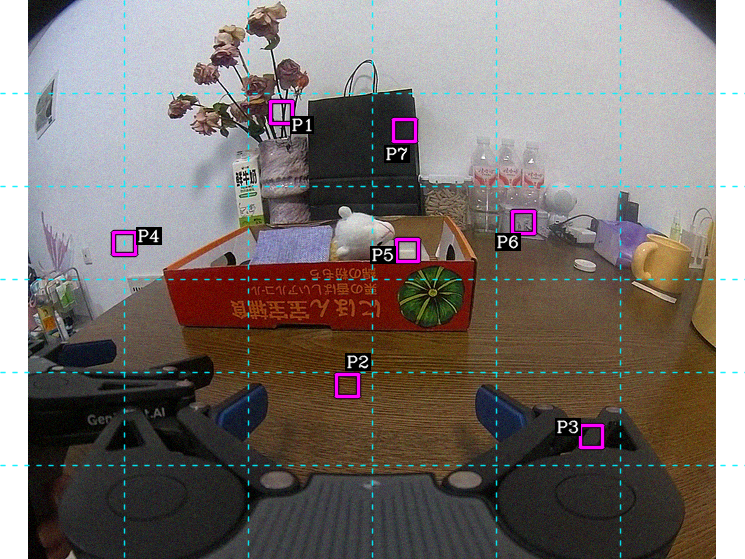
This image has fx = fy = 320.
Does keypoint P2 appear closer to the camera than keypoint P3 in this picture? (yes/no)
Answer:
No
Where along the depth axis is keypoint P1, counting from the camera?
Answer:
68.0 centimeters
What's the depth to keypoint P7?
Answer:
61.4 centimeters
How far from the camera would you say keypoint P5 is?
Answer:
39.3 centimeters
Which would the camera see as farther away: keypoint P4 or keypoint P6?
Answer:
Keypoint P4
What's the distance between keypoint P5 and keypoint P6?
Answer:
39.0 centimeters
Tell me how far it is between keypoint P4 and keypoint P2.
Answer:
137.1 centimeters
